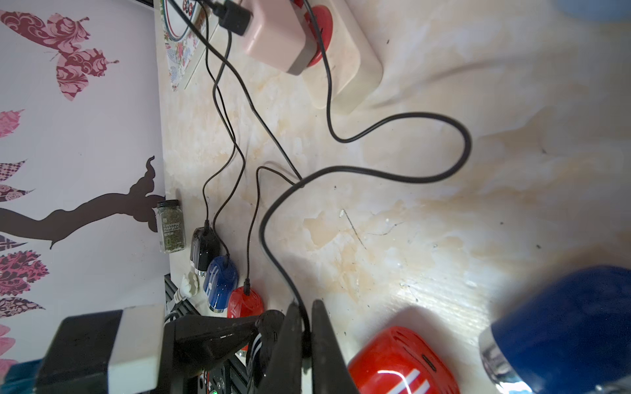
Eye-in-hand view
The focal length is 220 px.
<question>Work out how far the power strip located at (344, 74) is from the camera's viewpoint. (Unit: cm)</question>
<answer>14.7 cm</answer>
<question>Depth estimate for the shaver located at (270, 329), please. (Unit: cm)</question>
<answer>17.8 cm</answer>
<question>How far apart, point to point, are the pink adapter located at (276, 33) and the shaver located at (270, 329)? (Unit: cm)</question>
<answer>19.6 cm</answer>
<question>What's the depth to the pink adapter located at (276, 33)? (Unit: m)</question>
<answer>0.129 m</answer>
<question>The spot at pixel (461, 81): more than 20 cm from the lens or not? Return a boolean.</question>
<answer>false</answer>
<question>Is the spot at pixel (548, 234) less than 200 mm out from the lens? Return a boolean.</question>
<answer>true</answer>
